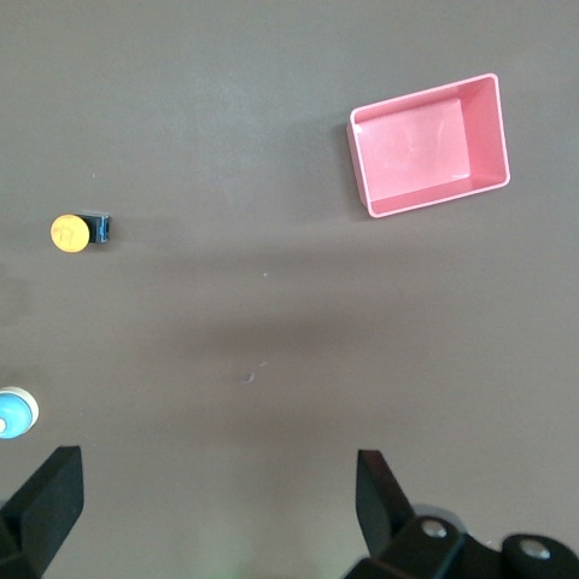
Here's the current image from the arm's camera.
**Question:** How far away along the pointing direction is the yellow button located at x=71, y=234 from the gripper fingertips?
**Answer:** About 0.326 m

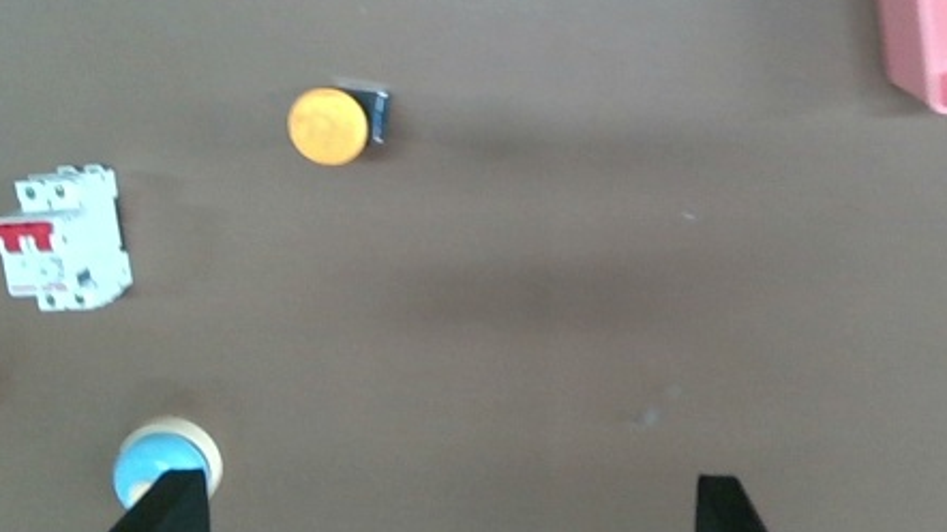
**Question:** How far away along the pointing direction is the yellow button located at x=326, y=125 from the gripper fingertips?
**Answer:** About 0.268 m

